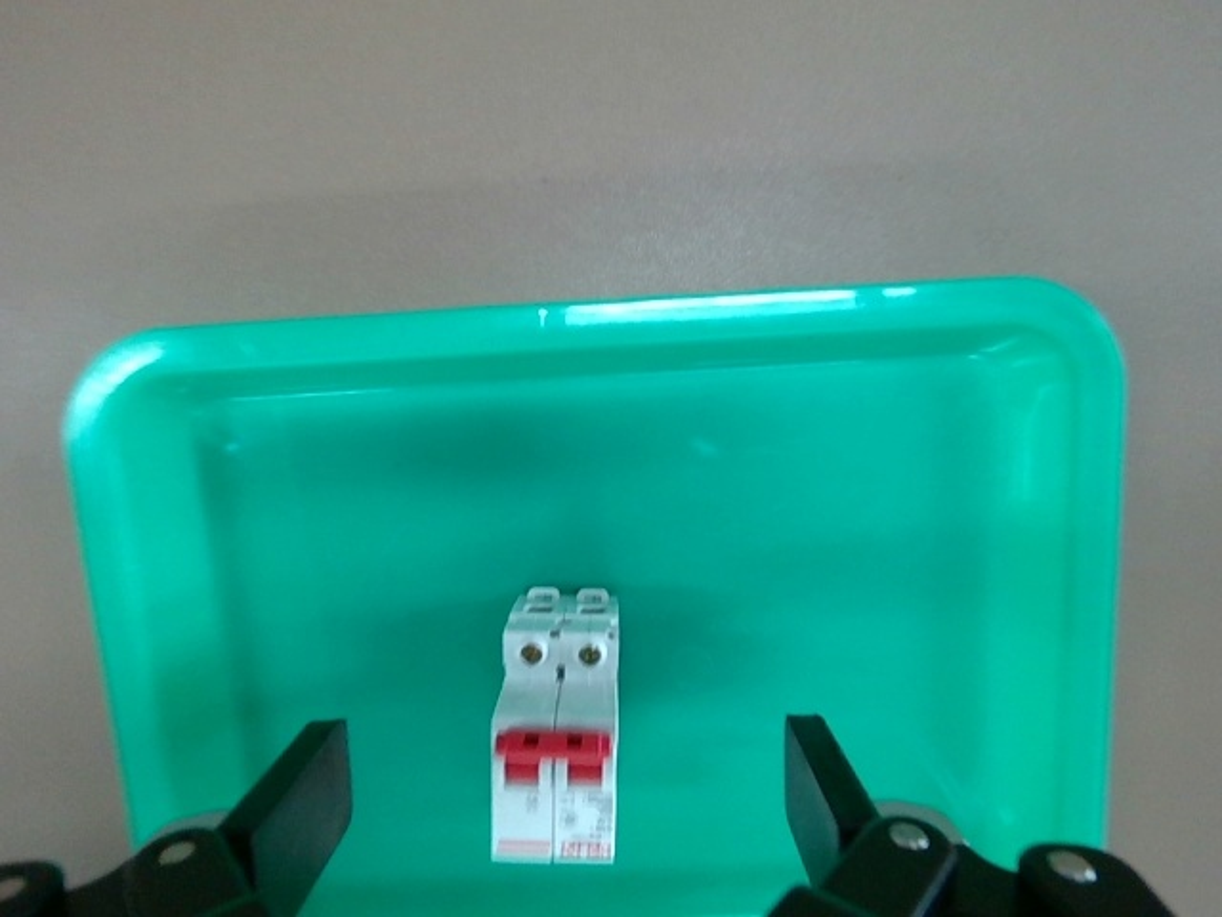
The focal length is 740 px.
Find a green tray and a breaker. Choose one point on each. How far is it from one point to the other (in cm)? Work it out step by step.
Green tray: pixel (860, 497), depth ≈ 25.9 cm
Breaker: pixel (558, 749), depth ≈ 20.1 cm
Offset in the image plane ≈ 12.1 cm
Depth offset = 25.9 - 20.1 = 5.8 cm
Straight-line distance = √(offset in the image plane² + depth offset²) = √(12.1² + 5.8²) = 13.4 cm
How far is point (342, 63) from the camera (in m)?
0.238
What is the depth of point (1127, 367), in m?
0.254
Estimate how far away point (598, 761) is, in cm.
20.2
